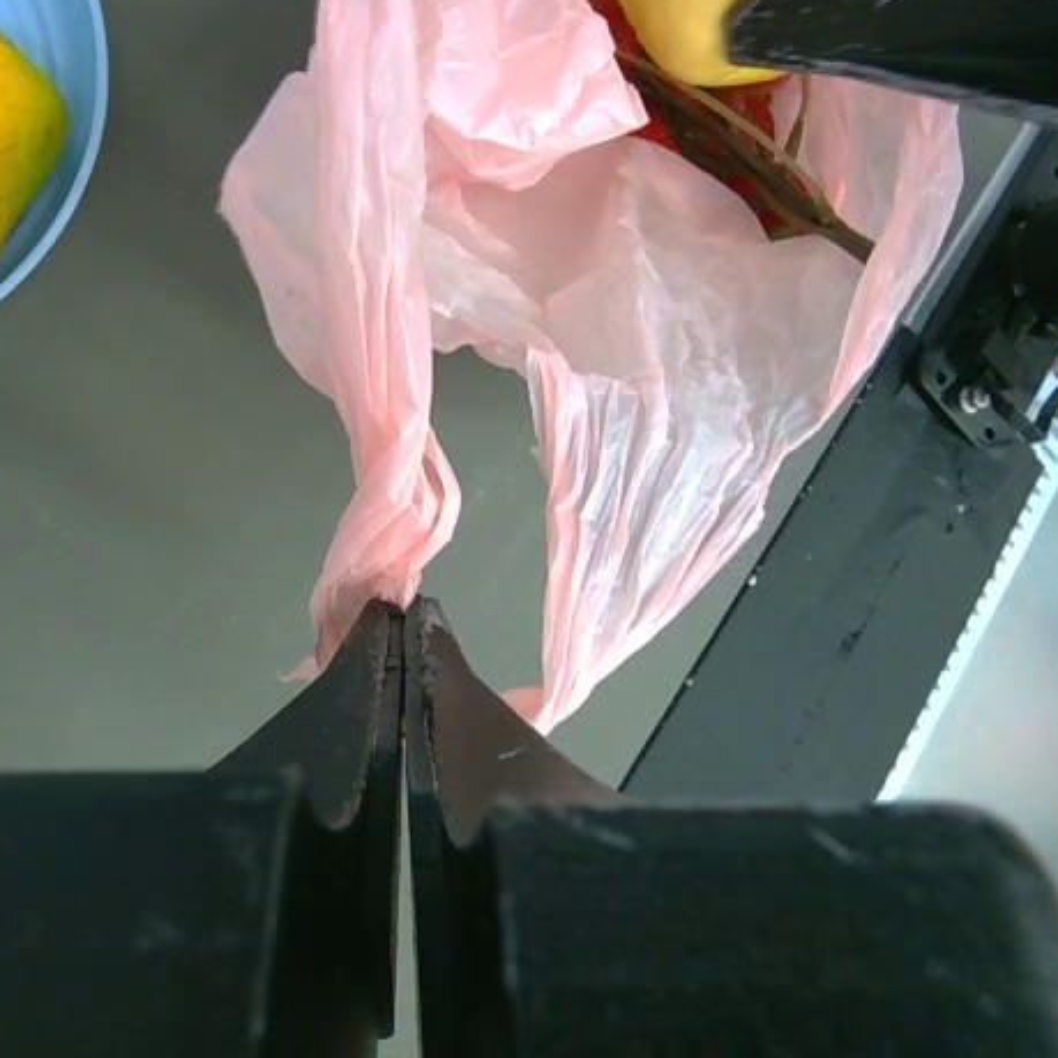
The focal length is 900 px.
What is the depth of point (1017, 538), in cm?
44.6
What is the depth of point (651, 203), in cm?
22.0
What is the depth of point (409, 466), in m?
0.13
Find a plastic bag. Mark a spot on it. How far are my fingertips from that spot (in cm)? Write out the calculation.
Where the fingertips would meet: at (404, 622), depth: about 14.9 cm
Plastic bag: at (542, 238), depth: about 21.0 cm
Forward = object depth - fingertip depth = 21.0 - 14.9 = 6.1 cm
Right of the fingertips: about 3.3 cm
Down from the fingertips: about -8.2 cm
Distance = sqrt(forward^2 + right^2 + down^2) = sqrt(6.1^2 + 3.3^2 + (-8.2)^2) = 10.7 cm
